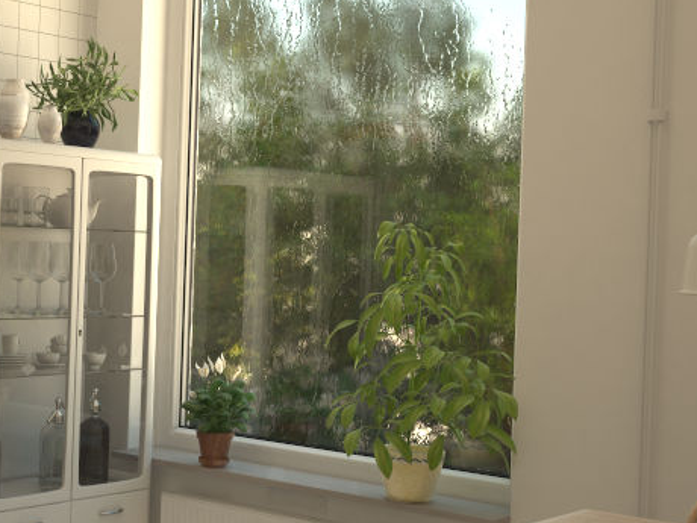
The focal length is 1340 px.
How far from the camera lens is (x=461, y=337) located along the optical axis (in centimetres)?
426

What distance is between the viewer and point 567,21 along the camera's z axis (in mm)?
3879

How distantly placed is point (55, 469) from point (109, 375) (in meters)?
0.38

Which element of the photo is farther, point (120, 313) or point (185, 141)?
point (185, 141)

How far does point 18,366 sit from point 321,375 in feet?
3.40

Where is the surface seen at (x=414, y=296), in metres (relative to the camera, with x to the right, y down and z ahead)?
(0.19, 0.10, 4.02)

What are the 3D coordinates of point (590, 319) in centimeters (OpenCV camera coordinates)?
(66, 16, 383)

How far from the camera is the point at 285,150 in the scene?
15.3ft

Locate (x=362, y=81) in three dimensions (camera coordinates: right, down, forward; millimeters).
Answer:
(45, -599, 4495)

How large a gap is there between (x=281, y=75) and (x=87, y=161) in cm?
78

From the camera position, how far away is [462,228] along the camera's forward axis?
14.0ft

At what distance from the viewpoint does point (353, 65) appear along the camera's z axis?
452 cm

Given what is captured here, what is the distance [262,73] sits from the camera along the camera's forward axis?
4.74m

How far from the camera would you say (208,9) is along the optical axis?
4895 millimetres

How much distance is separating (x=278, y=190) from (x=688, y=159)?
5.01 feet

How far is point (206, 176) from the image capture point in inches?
192

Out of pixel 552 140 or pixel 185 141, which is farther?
pixel 185 141

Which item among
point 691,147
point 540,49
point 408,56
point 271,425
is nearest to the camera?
point 691,147

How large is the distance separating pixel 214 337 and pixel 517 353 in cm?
132

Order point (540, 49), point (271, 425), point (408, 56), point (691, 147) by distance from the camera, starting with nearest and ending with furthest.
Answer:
point (691, 147)
point (540, 49)
point (408, 56)
point (271, 425)

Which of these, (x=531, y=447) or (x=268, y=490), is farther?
(x=268, y=490)

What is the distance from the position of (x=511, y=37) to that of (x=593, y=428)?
1211 millimetres

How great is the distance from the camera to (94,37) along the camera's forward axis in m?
4.98
